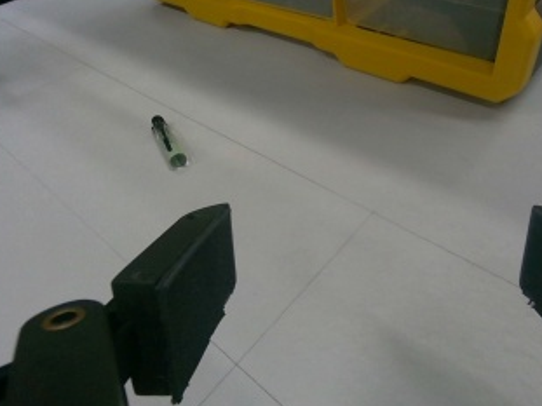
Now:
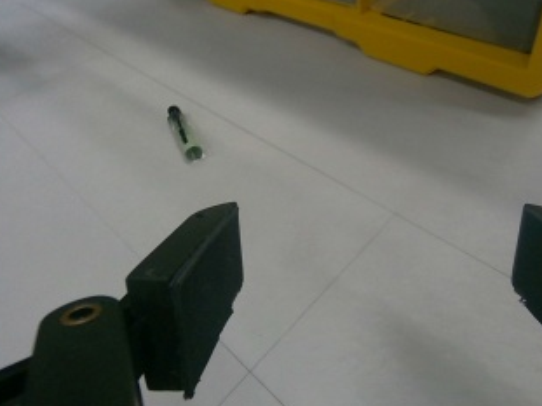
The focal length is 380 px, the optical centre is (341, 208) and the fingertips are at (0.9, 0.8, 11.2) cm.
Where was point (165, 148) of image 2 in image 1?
[150, 156]
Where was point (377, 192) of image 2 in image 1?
[356, 193]
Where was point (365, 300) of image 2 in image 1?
[346, 294]
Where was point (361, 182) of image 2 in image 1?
[341, 184]
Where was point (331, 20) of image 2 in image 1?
[310, 32]
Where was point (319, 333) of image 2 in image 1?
[303, 326]
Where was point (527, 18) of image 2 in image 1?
[490, 29]
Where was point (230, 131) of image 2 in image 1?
[214, 139]
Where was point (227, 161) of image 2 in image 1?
[211, 167]
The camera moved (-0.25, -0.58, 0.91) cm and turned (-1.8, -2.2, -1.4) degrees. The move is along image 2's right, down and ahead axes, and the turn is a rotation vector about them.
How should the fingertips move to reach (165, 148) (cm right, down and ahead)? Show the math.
In image 1: (150, 156)
Lens distortion: small
With the camera's turn undone = (150, 156) rotated by (1.8, 2.2, 1.4) degrees = (168, 140)
Disparity in y = 140 - 148 = -8 px, too small to triangulate
Depth ~ 23.1 cm
Right of the camera = (x - centre x) * depth / focal length = (165 - 341) * 23.1 / 380 = -10.7 cm
Down from the camera = (y - centre y) * depth / focal length = (148 - 208) * 23.1 / 380 = -3.6 cm
Offset = (right, down, depth) - fingertips = (-10.7, -3.6, 23.1) - (0.9, 0.8, 11.2) = (-11.6, -4.4, 11.9) cm
If I closed now, would that point be between the fingertips? no
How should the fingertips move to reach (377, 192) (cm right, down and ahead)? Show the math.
In image 1: (356, 193)
Lens distortion: small
With the camera's turn undone = (356, 193) rotated by (1.8, 2.2, 1.4) degrees = (371, 182)
Disparity in y = 182 - 192 = -10 px
Pixels from centre = 182 - 208 = -26 px
Depth = (focal length * move down - pixels from centre * move ahead) / disparity = (380 * (-0.58) - (-26) * 0.91) / (-10) = (-220.4 - (-23.66)) / (-10) = -196.74 / (-10) = 19.7 cm
Right of the camera = (x - centre x) * depth / focal length = (377 - 341) * 19.7 / 380 = 1.9 cm
Down from the camera = (y - centre y) * depth / focal length = (192 - 208) * 19.7 / 380 = -0.8 cm
Offset = (right, down, depth) - fingertips = (1.9, -0.8, 19.7) - (0.9, 0.8, 11.2) = (1.0, -1.6, 8.5) cm
If I closed now, would that point be between the fingertips? no
